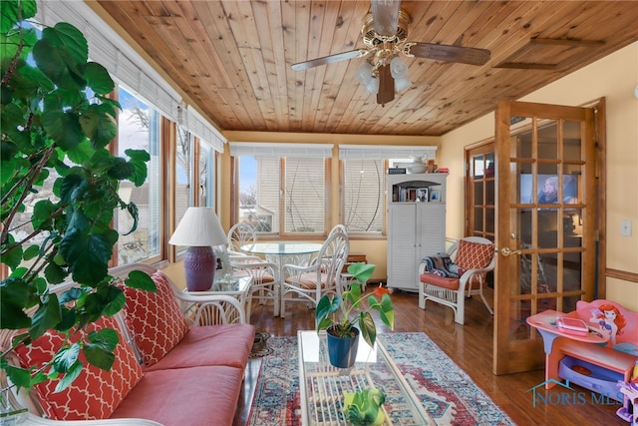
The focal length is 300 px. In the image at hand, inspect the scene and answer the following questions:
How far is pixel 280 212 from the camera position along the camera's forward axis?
4.78m

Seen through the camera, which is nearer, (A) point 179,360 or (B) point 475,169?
(A) point 179,360

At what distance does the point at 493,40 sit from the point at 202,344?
107 inches

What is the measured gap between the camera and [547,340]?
6.70ft

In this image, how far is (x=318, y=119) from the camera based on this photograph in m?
4.06

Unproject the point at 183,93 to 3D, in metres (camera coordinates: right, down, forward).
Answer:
(-1.36, -1.20, 3.05)

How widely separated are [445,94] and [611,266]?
205 centimetres

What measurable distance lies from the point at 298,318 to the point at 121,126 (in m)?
2.41

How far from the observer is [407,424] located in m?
1.20

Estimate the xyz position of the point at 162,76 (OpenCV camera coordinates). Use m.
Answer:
(-1.33, -1.16, 2.58)

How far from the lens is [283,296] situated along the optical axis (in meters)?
3.31

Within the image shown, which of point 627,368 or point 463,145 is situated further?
point 463,145

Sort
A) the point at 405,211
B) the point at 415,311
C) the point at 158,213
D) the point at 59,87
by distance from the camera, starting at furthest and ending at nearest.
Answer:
the point at 405,211
the point at 415,311
the point at 158,213
the point at 59,87

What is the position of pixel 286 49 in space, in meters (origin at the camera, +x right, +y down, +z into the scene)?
(-0.24, -1.19, 2.21)

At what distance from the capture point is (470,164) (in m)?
4.23

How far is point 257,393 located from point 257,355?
48cm

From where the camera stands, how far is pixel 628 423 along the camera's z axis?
5.59ft

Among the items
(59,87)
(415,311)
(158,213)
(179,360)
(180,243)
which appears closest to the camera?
(59,87)

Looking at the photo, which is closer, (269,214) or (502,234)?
(502,234)

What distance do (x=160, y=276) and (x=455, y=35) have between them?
2.47 metres

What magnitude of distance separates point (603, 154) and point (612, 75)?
0.58 m

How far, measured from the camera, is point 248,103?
135 inches

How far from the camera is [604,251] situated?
2.29 m
